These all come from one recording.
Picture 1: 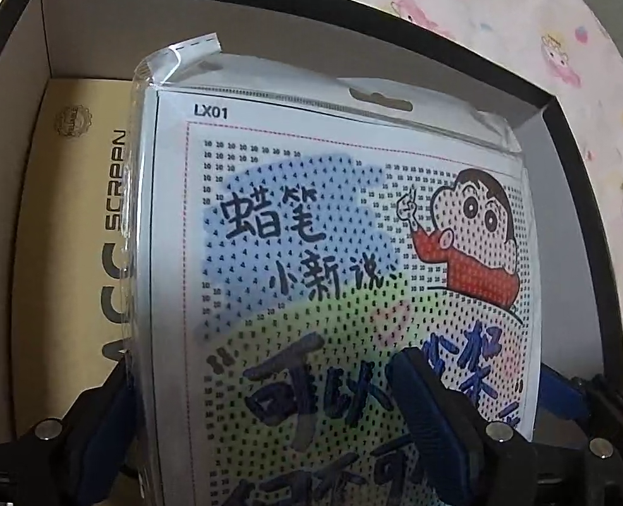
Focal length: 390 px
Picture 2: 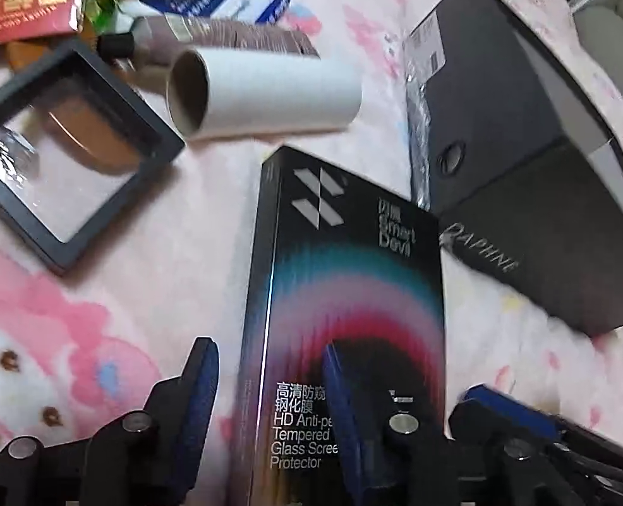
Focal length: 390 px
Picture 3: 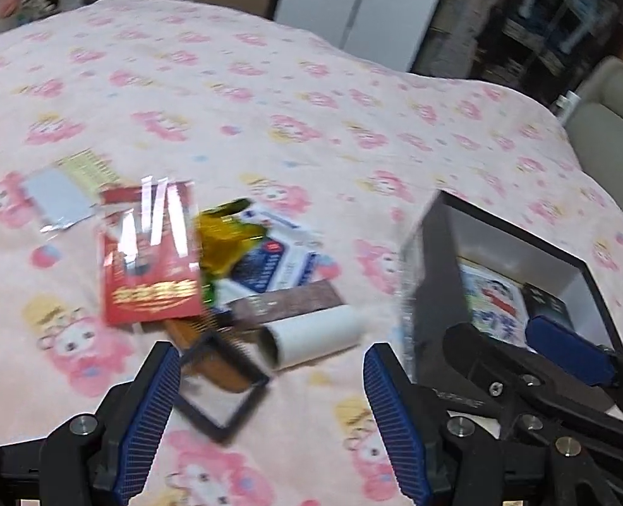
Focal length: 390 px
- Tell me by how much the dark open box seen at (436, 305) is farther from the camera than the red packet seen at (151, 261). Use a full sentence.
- Compared with the red packet seen at (151, 261), the dark open box seen at (436, 305) is farther from the lens by 5 cm.
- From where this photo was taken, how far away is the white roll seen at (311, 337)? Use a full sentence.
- The white roll seen at (311, 337) sits 34 cm from the camera.
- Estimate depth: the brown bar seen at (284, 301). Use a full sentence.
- The camera's distance to the brown bar seen at (284, 301) comes out to 37 cm.
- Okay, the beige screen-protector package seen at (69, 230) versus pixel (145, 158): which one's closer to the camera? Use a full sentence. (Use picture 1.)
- Between the beige screen-protector package seen at (69, 230) and pixel (145, 158), the one more in the foreground is pixel (145, 158).
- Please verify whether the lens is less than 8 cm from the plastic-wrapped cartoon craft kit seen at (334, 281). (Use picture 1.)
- No.
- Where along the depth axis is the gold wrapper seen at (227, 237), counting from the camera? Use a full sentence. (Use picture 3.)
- The distance from the camera to the gold wrapper seen at (227, 237) is 36 cm.
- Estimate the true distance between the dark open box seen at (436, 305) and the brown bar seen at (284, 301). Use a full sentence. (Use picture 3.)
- The distance separating the dark open box seen at (436, 305) and the brown bar seen at (284, 301) is roughly 15 cm.
